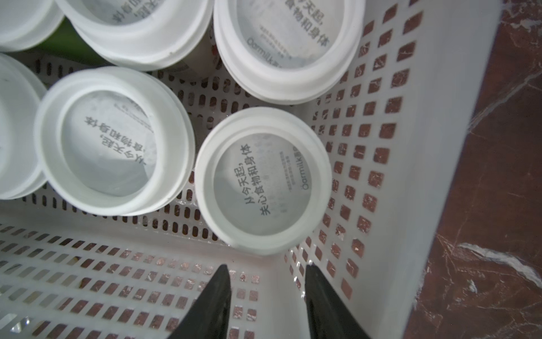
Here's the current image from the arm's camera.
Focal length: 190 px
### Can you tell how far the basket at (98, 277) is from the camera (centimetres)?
14.5 centimetres

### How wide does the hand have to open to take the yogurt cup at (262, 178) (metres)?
0.067 metres

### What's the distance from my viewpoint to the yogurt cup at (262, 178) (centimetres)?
10.2 centimetres

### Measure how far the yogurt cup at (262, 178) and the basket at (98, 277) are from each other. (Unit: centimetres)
15.2 centimetres

